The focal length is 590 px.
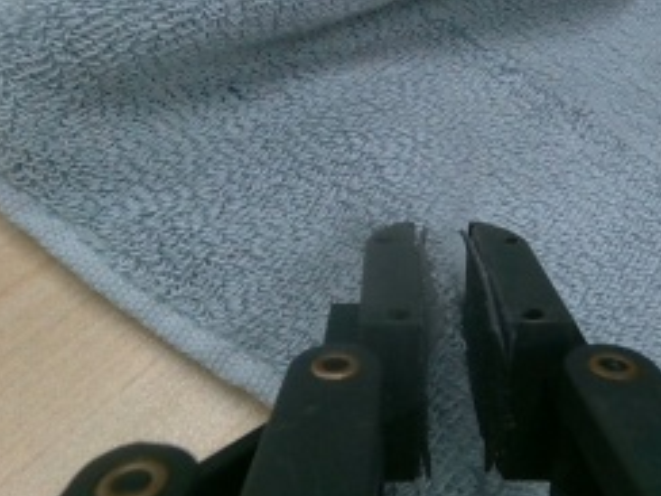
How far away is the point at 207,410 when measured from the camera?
0.287 feet

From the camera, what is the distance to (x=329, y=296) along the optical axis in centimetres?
9.8

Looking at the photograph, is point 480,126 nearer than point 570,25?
Yes

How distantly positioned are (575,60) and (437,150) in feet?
0.209

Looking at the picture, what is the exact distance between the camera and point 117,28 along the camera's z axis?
0.099 metres

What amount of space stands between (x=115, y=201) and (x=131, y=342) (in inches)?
0.94

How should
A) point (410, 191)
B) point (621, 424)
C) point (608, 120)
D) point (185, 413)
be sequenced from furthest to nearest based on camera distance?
point (608, 120)
point (410, 191)
point (185, 413)
point (621, 424)

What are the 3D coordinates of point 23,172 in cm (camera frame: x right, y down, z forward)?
(-5.0, -1.2, 10.0)

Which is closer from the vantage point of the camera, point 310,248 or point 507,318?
point 507,318

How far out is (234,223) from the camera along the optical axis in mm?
101

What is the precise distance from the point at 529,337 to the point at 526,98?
88 millimetres

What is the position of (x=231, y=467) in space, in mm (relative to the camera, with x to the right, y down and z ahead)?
(-11, 24, 65)

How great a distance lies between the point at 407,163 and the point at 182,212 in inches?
1.78

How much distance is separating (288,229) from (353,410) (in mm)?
45

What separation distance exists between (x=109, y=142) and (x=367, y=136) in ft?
0.158

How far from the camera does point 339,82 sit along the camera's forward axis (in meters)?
0.127

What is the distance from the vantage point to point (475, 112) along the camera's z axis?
134 millimetres

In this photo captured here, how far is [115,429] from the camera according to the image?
3.97 inches

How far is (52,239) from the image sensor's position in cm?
9.7

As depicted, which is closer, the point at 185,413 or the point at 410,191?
the point at 185,413

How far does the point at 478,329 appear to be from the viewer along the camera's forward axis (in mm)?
88

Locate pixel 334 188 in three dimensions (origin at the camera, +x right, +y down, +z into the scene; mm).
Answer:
(1, -11, 110)

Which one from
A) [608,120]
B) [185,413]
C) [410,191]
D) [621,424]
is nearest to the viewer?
[621,424]
